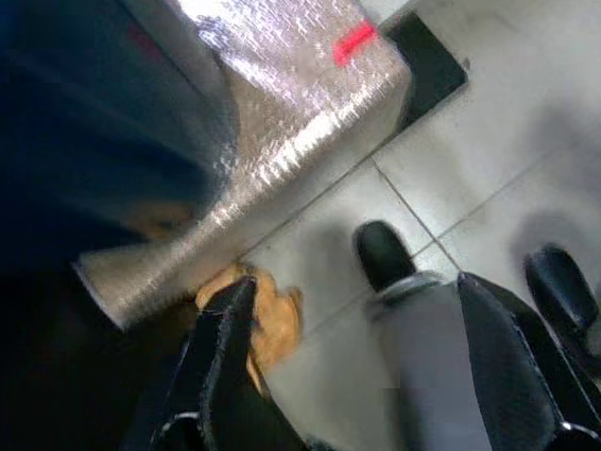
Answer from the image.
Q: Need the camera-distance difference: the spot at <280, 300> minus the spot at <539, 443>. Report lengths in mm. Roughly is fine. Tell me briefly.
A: by 586 millimetres
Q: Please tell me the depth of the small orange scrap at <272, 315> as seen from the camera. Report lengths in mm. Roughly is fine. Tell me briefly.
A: Depth: 657 millimetres.
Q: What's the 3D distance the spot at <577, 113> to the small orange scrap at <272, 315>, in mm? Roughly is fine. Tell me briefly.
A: About 529 millimetres apart.
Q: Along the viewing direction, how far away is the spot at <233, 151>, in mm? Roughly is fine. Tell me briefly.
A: About 405 millimetres.
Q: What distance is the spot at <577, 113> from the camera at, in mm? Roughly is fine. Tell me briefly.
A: Roughly 609 millimetres from the viewpoint.
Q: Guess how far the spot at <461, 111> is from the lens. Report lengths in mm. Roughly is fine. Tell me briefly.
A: 631 millimetres or so.
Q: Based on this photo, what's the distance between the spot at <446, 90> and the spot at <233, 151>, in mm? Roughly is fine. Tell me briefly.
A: They're about 368 millimetres apart.
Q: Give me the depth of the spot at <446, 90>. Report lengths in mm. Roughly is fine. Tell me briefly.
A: 620 millimetres.
